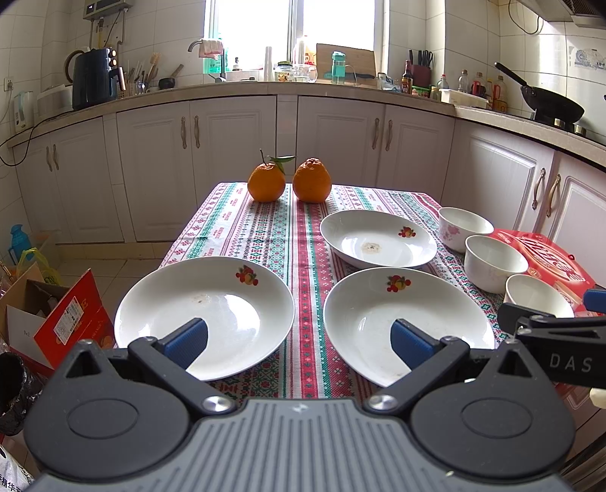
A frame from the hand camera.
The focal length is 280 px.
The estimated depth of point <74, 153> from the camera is 40.0 in.
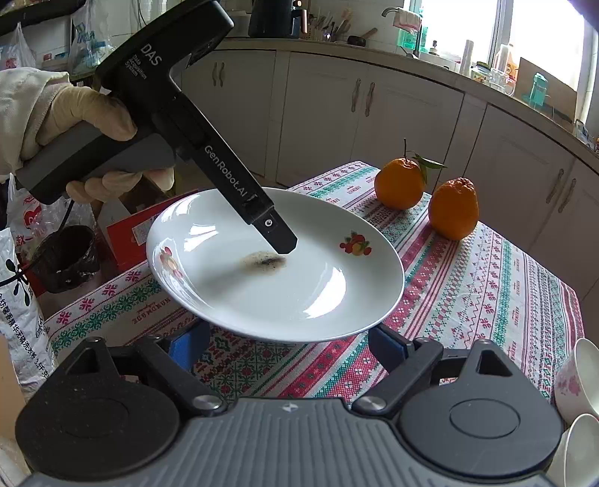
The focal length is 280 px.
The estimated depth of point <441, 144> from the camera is 34.8 in.
